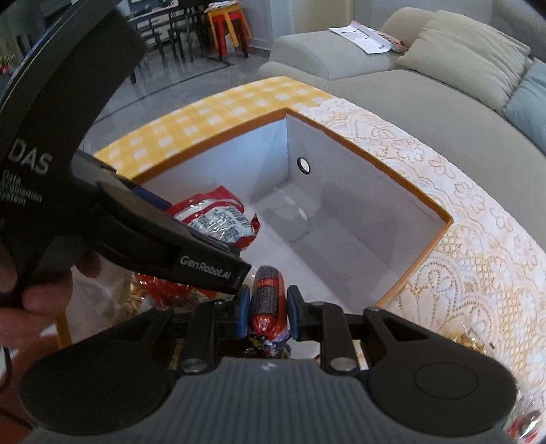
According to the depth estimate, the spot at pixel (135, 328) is 7.2 cm from the camera.
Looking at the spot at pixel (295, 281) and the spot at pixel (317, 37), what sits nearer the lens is the spot at pixel (295, 281).
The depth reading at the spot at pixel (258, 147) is 28.4 cm.
